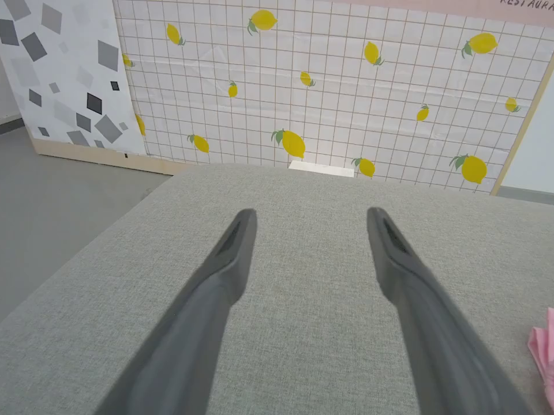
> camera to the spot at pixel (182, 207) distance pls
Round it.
I'd say 37 cm.
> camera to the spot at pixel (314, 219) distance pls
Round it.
I'd say 34 cm.
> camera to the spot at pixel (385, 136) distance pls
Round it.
I'd say 84 cm.
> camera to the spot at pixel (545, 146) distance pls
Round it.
I'd say 88 cm.
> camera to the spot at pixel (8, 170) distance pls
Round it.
I'd say 114 cm.
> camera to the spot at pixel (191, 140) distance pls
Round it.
I'd say 101 cm.
